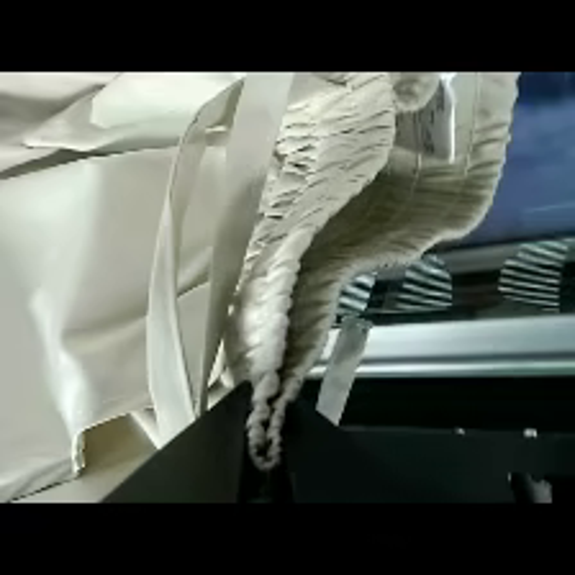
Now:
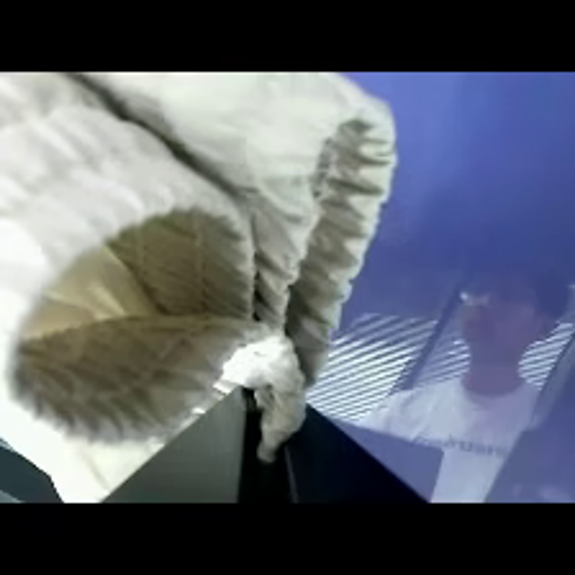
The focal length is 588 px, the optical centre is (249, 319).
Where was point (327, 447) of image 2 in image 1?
on the gripper
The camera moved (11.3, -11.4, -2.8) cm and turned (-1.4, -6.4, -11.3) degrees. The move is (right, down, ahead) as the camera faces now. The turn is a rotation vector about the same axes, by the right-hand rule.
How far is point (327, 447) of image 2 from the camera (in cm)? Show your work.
Same point in image 1: it moves with the camera, so can't triangulate
Depth ≈ 12.0 cm
